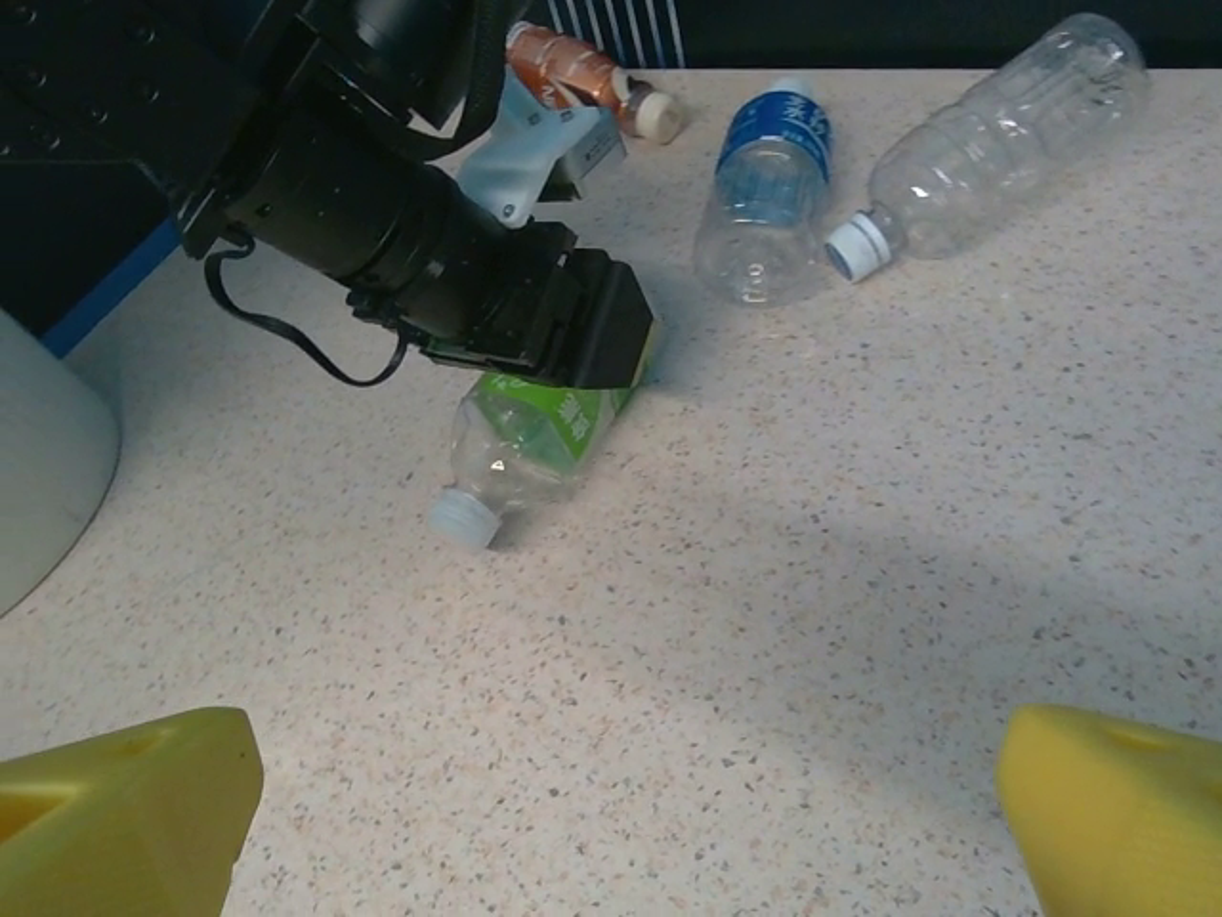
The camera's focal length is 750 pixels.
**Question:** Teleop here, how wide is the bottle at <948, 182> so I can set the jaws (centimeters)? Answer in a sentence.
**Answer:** The real width of the bottle at <948, 182> is roughly 6.1 centimeters.

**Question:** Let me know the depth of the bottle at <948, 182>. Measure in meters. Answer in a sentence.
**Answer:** The estimated depth of the bottle at <948, 182> from the camera is 0.374 meters.

